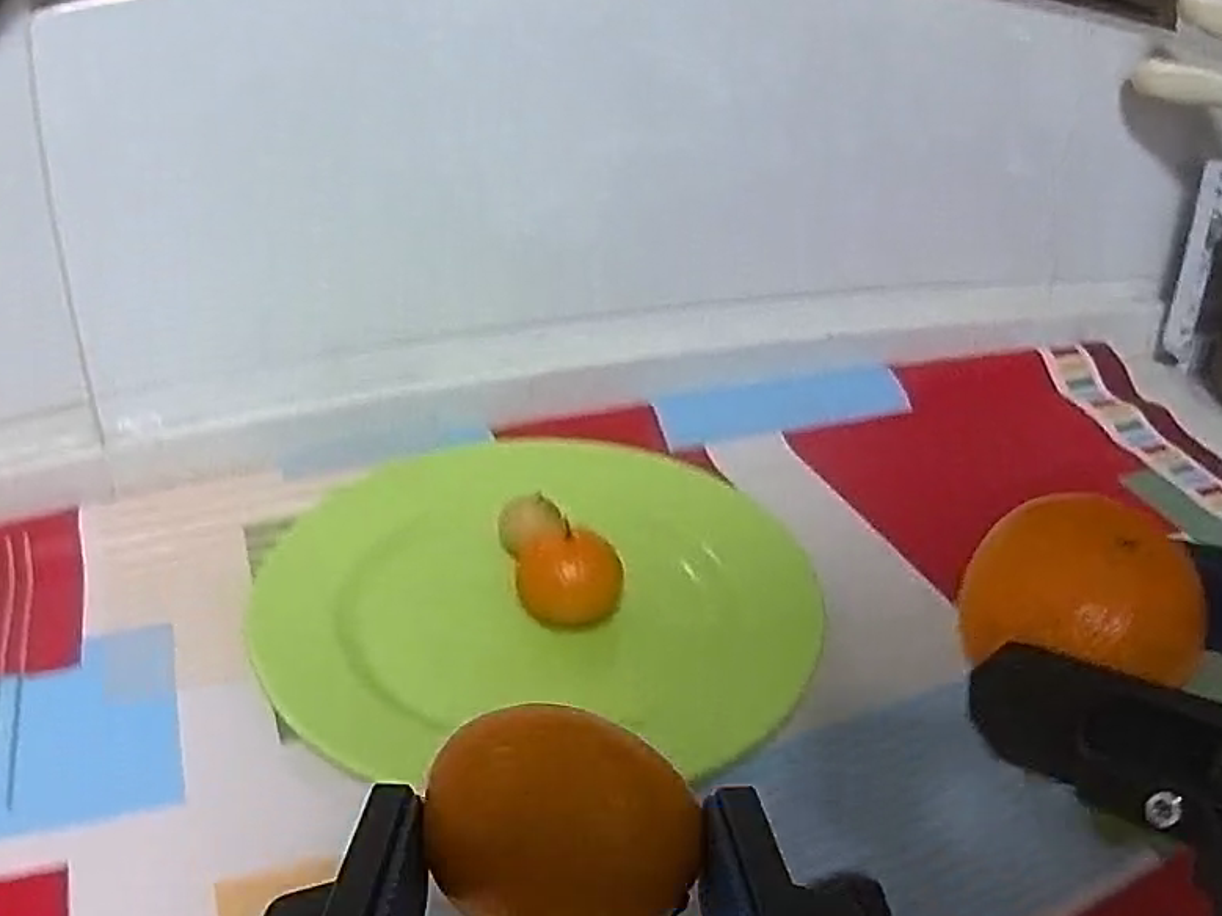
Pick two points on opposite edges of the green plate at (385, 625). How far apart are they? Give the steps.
Real span: about 22.0 cm
Edges: (246, 617), (822, 604)
Apparent span = sqrt((822 - 246)^2 + (617 - 604)^2) = 576 px
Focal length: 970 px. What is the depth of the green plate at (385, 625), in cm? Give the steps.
Distance = focal length * real span / apparent span = 970 * 22.0 / 576 = 37.0 cm
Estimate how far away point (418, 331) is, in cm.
45.4
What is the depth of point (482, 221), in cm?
43.3
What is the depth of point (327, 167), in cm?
39.2
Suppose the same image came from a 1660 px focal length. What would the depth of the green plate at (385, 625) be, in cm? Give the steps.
Distance = focal length * real span / apparent span = 1660 * 22.0 / 576 = 63.4 cm
